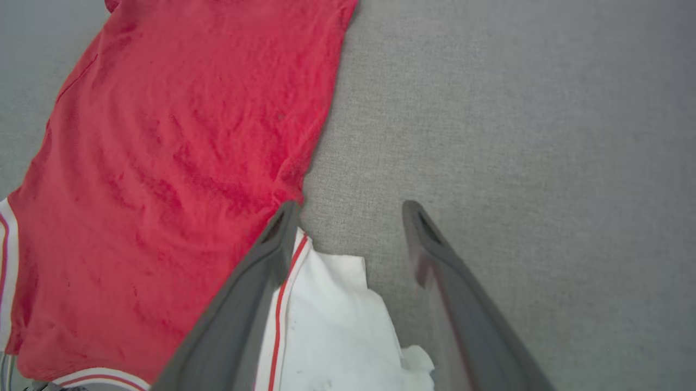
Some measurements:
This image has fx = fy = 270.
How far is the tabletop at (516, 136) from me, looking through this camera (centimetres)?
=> I'd say 20.9 centimetres.
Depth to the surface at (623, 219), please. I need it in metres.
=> Roughly 0.184 metres.
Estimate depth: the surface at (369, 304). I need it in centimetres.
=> Roughly 17.6 centimetres from the viewpoint.
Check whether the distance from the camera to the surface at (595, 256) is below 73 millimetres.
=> No
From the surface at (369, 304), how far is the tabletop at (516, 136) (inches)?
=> About 6.8 inches, straight-line.
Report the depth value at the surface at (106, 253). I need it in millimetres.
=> Roughly 236 millimetres from the viewpoint.
